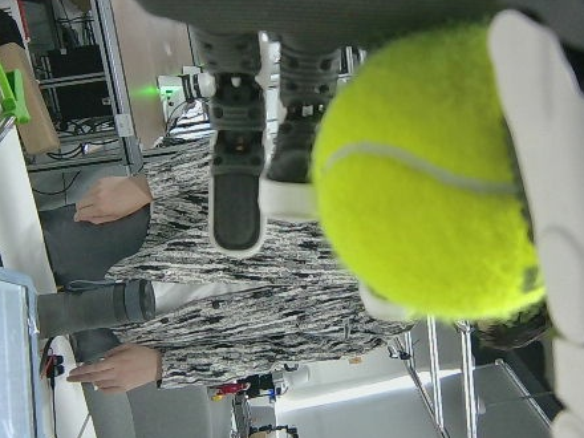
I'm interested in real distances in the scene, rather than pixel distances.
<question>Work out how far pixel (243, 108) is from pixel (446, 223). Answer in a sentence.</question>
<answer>The actual distance between pixel (243, 108) and pixel (446, 223) is close to 9.5 cm.</answer>
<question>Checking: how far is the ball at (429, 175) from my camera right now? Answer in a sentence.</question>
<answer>Seen from the camera, the ball at (429, 175) lies at a depth of 9.7 cm.</answer>
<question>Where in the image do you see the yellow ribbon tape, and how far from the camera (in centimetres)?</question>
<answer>I can't spot any yellow ribbon tape.</answer>
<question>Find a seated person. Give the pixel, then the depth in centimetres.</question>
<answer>(158, 282), 105.0 cm</answer>
